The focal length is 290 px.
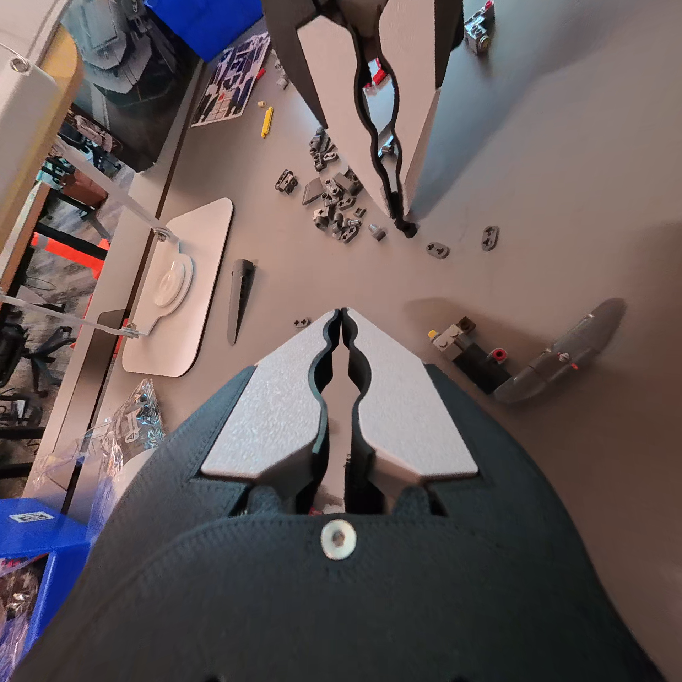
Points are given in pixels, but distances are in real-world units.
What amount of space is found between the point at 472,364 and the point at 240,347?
20.7 cm

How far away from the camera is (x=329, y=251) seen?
0.247m

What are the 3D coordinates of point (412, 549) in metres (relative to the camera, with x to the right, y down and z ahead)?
(0.012, 0.035, 0.048)

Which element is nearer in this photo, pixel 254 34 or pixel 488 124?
pixel 488 124

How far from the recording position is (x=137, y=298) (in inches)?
16.63

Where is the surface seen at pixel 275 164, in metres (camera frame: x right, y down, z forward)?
(-0.075, -0.201, 0.326)

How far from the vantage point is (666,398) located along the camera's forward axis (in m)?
0.122

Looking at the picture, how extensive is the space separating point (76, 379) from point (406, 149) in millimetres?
573

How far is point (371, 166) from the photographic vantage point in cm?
16.9

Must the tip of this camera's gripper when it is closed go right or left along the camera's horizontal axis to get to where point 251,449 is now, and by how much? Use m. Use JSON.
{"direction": "left", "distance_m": 0.022}

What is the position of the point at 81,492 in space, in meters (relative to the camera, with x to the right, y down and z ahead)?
(-0.324, 0.189, 0.357)

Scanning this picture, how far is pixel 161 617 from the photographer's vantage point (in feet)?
0.134

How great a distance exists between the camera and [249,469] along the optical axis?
64 mm

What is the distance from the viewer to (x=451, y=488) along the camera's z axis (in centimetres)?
6.1

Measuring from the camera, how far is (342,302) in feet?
0.738

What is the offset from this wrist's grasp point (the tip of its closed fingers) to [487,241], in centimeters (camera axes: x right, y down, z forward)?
(9.1, -4.6, 2.6)

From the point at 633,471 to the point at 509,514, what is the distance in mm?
114

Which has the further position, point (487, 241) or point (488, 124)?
point (488, 124)

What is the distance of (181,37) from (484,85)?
0.576 meters

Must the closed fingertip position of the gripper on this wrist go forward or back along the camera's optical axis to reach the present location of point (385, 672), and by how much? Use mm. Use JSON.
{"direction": "back", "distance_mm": 115}

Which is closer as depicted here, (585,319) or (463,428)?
(463,428)

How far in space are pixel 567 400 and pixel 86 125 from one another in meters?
0.736

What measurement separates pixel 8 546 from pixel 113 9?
2.389 feet

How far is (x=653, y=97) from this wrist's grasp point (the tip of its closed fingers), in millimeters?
202

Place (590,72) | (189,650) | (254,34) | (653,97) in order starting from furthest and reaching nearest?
(254,34) > (590,72) > (653,97) > (189,650)

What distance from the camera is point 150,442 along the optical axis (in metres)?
0.282

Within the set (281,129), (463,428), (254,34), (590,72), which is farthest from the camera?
(254,34)
